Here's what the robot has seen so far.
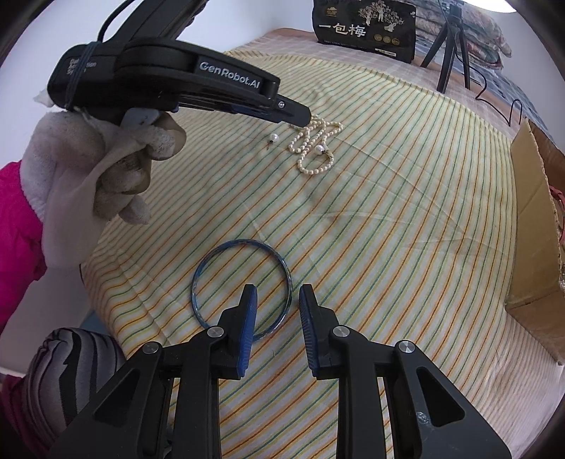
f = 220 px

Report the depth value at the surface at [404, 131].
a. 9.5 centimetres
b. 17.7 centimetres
b.
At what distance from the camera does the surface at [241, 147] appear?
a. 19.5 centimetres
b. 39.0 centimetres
a.
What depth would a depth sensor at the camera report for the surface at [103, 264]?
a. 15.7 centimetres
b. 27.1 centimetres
a.
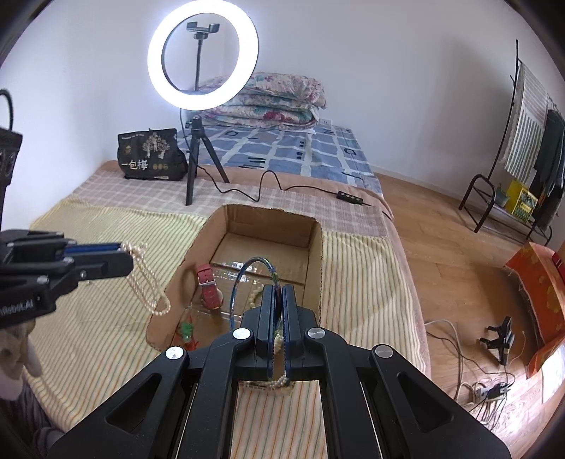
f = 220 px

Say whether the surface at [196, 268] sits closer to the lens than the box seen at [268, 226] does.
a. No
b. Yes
b.
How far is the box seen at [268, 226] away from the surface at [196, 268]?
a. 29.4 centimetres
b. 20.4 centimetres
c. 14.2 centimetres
c.
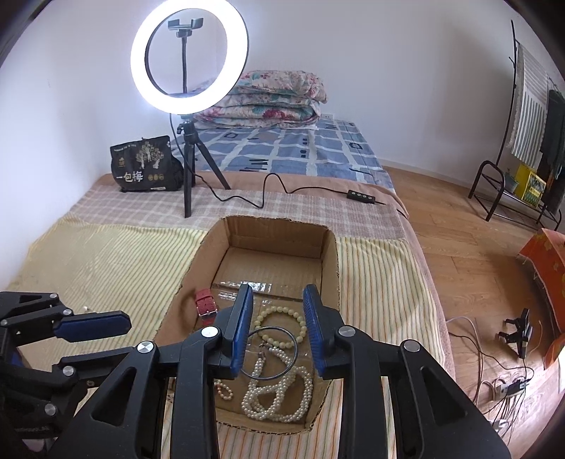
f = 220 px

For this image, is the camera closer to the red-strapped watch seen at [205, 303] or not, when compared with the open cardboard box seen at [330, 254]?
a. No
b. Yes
b.
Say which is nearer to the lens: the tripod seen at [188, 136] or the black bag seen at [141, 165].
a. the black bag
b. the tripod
b.
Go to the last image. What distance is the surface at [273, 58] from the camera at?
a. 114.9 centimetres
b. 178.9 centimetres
a.
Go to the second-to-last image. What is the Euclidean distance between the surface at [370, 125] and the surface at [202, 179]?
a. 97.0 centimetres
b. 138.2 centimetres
b.
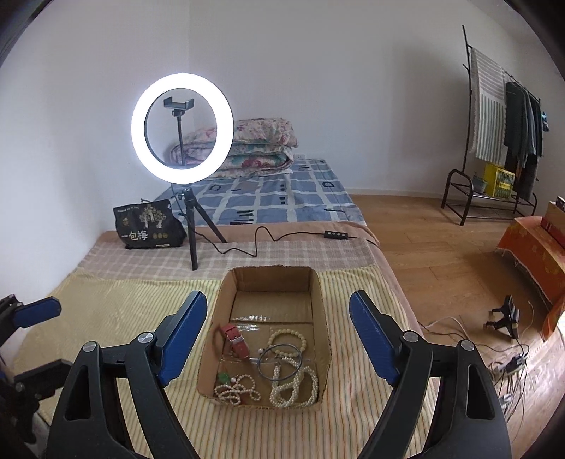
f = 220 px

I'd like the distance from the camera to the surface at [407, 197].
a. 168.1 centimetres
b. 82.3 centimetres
a.
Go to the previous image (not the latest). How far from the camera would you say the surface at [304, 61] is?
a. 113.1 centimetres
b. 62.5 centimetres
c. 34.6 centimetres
a.
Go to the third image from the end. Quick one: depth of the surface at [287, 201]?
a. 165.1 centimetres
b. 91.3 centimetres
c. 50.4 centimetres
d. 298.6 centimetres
c.
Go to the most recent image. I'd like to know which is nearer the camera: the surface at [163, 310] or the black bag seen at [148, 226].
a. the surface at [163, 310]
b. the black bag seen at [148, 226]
a.
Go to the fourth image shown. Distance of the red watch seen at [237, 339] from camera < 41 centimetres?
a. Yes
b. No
a.
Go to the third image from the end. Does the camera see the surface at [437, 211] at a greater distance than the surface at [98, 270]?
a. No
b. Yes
b.
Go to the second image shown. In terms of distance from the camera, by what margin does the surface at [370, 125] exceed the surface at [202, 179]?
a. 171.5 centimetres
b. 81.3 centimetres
b.
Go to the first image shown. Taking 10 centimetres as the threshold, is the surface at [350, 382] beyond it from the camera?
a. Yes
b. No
b.
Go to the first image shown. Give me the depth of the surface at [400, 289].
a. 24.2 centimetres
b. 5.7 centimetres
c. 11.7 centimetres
c.
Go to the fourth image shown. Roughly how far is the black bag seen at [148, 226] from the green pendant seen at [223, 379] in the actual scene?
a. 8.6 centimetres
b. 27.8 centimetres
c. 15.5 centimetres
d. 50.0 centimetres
d.
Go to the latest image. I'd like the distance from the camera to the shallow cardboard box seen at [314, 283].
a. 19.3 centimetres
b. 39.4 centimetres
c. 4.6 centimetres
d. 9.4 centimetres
b.
